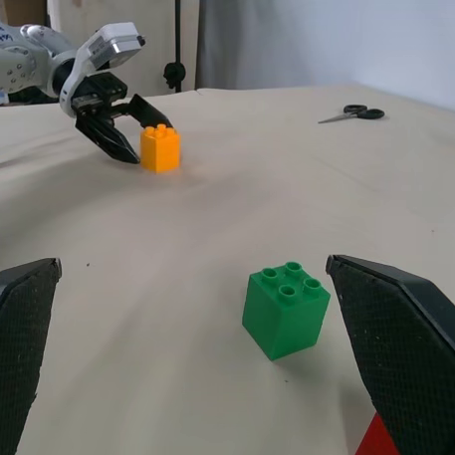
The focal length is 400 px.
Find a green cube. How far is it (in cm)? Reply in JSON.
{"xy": [286, 308], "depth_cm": 20.1}
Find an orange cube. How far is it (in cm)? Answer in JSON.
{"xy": [159, 148], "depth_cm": 41.9}
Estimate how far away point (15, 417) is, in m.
0.07
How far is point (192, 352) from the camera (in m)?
0.22
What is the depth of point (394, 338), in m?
0.07
